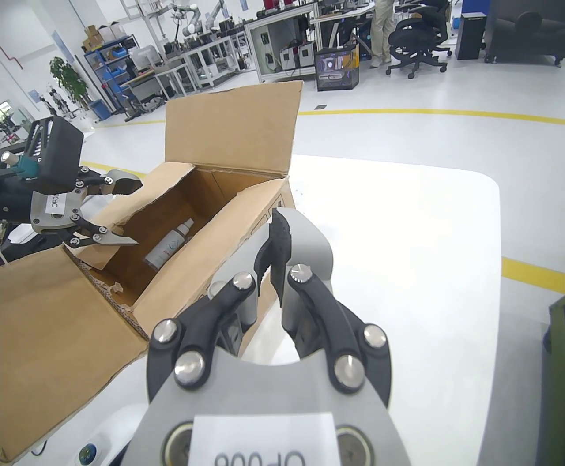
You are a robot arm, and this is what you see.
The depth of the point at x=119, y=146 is 323.6cm.
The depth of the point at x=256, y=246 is 10.5cm.
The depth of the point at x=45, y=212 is 22.6cm.
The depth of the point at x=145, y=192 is 35.3cm.
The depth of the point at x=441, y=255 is 30.9cm.
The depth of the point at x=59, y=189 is 18.1cm.
